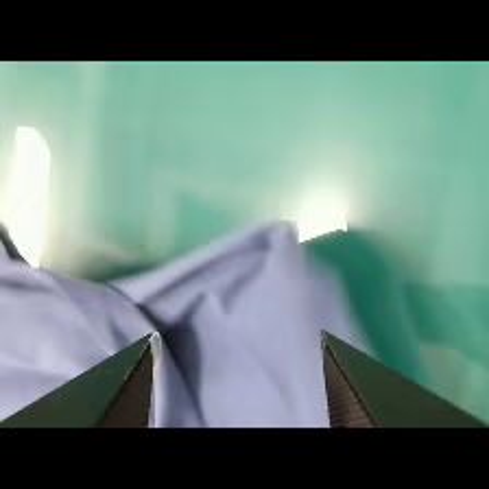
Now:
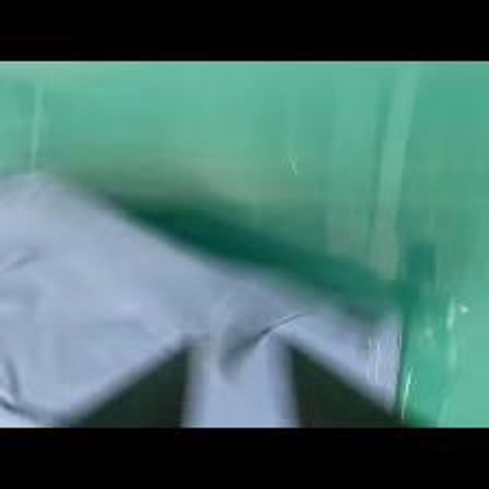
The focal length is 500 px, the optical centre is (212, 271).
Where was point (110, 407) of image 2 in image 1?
on the gripper
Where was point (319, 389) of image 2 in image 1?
on the gripper
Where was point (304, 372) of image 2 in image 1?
on the gripper
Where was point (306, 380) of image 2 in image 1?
on the gripper
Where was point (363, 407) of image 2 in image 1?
on the gripper
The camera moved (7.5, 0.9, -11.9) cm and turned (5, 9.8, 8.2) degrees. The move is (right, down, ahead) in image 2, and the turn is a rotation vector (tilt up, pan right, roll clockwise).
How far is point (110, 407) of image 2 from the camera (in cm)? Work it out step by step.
Match in image 1: it moves with the camera, so can't triangulate
Estimated depth: about 11.3 cm
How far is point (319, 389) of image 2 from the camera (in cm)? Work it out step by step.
Match in image 1: it moves with the camera, so can't triangulate
Estimated depth: about 12.6 cm
